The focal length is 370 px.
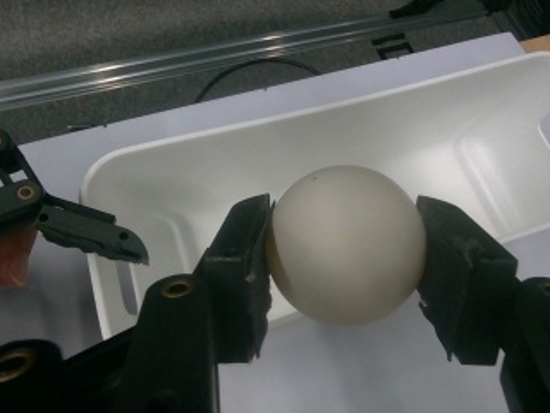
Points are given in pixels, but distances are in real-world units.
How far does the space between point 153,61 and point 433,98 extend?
3.601 ft

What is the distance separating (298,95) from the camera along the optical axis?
1.026 feet

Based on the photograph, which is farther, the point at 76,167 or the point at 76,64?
the point at 76,64

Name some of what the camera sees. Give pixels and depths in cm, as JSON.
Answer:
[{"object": "white rectangular plastic bin", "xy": [492, 95], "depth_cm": 23.5}, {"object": "smooth off-white ball", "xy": [342, 243], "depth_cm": 8.2}]

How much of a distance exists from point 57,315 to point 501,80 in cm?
31.3

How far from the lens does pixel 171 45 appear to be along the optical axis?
47.49 inches

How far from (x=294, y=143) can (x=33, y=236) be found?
0.134 metres

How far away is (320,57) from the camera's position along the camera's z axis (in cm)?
120.9

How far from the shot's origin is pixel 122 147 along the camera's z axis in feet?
0.955

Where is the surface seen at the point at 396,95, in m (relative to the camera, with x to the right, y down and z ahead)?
(0.066, -0.061, 0.199)

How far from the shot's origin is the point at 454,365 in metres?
0.235

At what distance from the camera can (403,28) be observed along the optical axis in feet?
3.988

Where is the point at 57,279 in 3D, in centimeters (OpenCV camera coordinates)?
(-14.0, 4.7, 25.2)

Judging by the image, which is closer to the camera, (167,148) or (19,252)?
(19,252)

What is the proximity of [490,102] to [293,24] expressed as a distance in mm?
1138

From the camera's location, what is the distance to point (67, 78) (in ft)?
3.680

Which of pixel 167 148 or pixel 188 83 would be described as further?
pixel 188 83

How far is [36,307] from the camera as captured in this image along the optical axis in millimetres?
246
